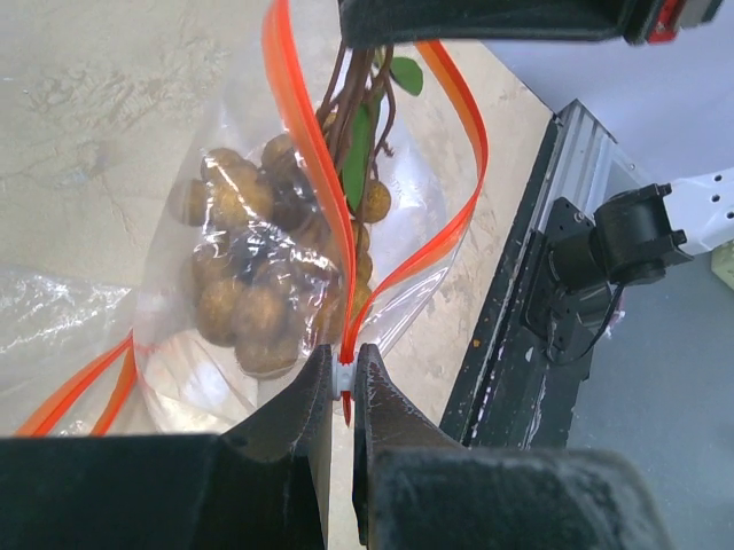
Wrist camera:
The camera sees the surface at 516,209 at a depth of 55 cm.
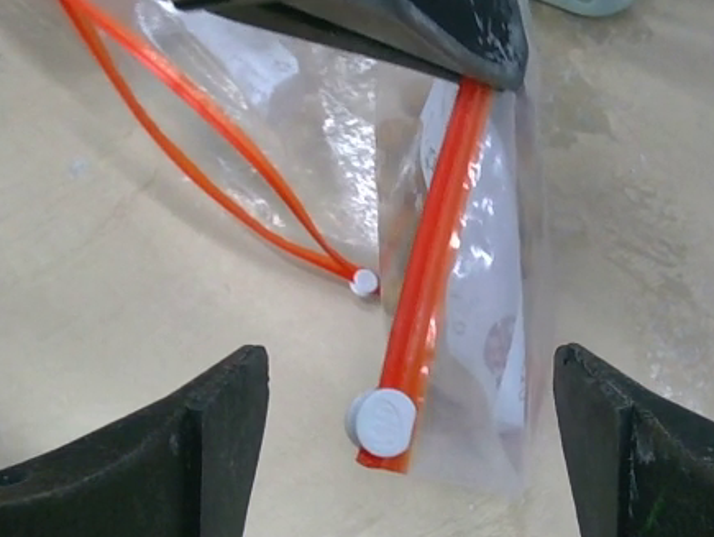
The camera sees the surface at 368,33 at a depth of 14 cm.
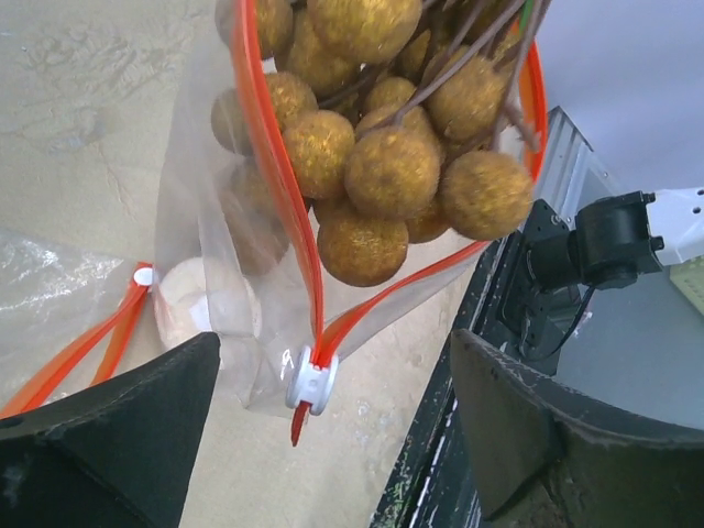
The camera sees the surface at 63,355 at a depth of 21 cm.
